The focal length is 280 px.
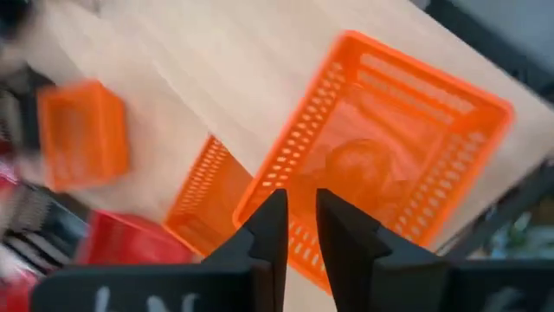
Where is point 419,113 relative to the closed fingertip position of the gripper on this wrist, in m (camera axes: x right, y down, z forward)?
(0.100, -0.051, 0.104)

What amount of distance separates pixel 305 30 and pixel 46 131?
1.385 ft

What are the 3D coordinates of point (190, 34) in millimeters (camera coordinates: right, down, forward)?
(-84, -121, 276)

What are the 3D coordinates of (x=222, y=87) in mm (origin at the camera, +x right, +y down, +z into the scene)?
(-51, -66, 266)

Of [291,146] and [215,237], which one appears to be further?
[215,237]

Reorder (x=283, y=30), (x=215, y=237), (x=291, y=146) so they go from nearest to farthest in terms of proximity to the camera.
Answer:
(x=291, y=146) → (x=283, y=30) → (x=215, y=237)

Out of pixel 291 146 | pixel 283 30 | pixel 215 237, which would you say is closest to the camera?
pixel 291 146

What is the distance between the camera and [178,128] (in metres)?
0.432

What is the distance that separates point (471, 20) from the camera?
0.357 metres

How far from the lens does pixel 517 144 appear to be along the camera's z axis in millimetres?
210

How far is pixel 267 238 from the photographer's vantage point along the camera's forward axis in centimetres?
6.5

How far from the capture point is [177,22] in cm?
27.9

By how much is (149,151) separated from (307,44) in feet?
1.018

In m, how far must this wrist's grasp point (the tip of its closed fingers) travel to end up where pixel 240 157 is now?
0.155

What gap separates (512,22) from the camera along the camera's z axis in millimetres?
347

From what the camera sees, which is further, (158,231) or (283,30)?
(158,231)

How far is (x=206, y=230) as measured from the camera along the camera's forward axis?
40.9 cm

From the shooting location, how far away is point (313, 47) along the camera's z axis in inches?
9.92

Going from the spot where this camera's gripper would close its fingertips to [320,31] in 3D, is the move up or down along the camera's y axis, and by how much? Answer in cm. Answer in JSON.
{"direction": "up", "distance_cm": 13.1}

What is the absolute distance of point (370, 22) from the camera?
0.242m

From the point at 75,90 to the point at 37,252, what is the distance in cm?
27.1

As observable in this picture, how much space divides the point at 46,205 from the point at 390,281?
1.935 ft

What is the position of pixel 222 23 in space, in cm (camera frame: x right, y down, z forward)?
(-5.2, -12.8, 27.0)

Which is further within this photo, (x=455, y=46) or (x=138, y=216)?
(x=138, y=216)

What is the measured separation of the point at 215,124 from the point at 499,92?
237 millimetres

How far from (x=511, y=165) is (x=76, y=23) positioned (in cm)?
64.0

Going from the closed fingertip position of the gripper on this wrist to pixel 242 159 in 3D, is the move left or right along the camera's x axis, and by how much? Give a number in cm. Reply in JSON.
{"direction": "left", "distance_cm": 4.0}
